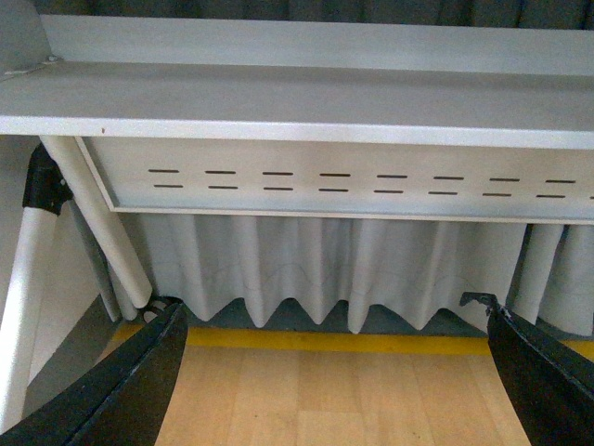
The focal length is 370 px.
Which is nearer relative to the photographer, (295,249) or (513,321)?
(513,321)

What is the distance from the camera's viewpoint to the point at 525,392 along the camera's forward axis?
8.3cm

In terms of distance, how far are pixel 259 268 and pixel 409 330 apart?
0.373 metres

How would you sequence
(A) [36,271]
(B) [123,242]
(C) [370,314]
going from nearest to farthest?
(A) [36,271]
(B) [123,242]
(C) [370,314]

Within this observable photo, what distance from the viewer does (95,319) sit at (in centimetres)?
72.6

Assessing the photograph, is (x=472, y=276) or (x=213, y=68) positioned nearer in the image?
(x=213, y=68)

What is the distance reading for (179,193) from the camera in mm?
623

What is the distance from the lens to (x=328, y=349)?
794mm

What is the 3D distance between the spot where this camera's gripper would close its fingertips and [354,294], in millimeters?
697

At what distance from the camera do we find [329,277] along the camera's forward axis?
78.7 cm

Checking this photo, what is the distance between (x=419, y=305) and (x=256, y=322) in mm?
352

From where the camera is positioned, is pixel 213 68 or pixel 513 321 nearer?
pixel 513 321

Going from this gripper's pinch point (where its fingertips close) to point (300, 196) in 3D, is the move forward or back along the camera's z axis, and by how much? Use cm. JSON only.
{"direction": "forward", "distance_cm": 52.5}

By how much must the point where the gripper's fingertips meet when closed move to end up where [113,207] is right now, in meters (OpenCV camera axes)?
(-0.316, -0.056, 0.517)

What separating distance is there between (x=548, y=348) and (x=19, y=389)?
59.5cm

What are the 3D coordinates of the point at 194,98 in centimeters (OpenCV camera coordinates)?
(-12.4, -15.7, 44.8)

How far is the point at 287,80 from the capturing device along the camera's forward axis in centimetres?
52.1

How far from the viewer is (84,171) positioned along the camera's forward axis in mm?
564

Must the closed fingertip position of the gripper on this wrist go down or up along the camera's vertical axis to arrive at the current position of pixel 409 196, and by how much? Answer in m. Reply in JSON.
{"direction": "up", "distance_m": 0.075}

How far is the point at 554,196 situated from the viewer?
2.035ft

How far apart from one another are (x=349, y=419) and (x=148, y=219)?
21.34 inches

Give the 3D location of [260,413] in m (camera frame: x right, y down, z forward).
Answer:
(-0.067, 0.341, 0.677)

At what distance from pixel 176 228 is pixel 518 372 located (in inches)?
26.81

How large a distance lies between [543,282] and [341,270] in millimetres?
395

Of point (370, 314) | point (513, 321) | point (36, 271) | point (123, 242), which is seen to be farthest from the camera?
point (370, 314)

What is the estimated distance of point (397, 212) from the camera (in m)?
0.636

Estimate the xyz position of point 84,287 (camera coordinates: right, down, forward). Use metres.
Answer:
(-0.415, 0.116, 0.720)
